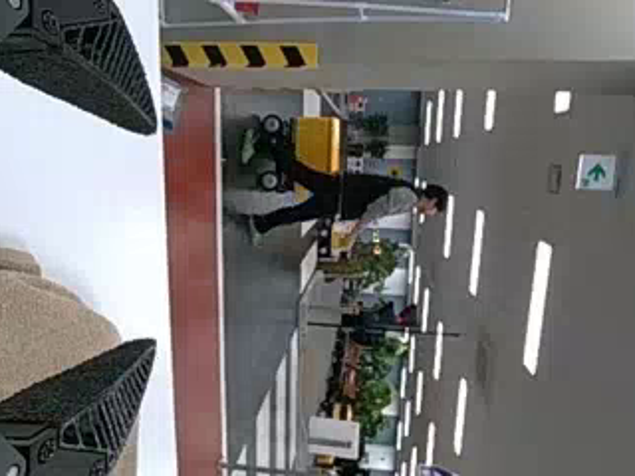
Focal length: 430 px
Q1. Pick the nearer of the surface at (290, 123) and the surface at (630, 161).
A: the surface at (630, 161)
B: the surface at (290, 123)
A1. A

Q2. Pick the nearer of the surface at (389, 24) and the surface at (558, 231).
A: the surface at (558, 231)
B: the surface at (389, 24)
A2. B

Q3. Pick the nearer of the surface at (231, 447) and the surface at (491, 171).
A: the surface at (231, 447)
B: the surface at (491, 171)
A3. A

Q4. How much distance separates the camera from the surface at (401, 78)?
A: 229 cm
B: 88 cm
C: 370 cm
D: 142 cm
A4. A

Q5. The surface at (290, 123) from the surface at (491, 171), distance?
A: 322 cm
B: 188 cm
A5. A

